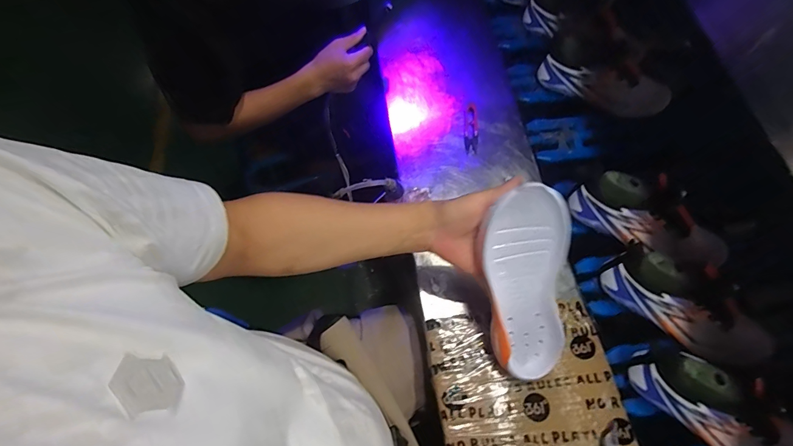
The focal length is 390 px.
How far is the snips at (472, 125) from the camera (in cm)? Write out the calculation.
Opposite edges: (471, 103), (471, 153)
Real size ≈ 8.7 cm
Size in the image = 153 - 103 = 50 px
Depth = focal length * real size / size in the image = 390 * 8.7 / 50 = 67.9 cm
